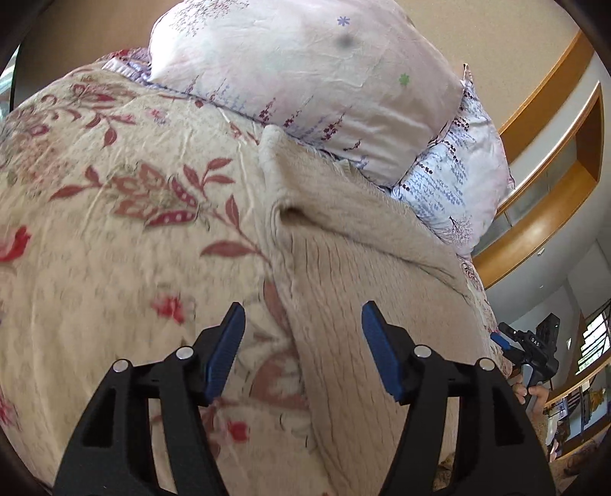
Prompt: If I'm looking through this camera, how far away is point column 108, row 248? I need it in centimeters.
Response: approx. 10 centimeters

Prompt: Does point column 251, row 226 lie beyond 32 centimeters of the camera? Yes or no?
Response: no

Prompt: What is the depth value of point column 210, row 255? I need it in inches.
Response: approx. 6 inches

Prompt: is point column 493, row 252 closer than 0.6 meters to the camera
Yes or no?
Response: no

